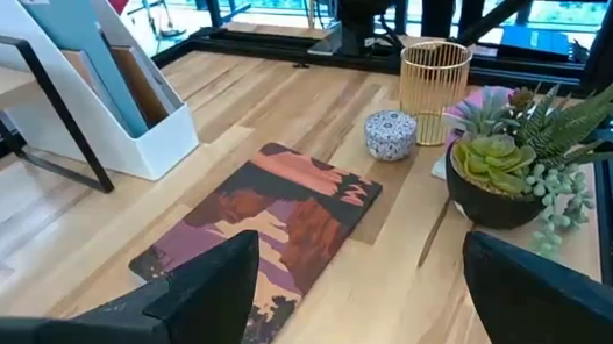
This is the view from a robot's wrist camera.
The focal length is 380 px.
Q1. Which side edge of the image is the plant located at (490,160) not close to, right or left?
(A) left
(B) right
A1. A

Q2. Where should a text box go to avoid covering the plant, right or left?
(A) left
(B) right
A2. A

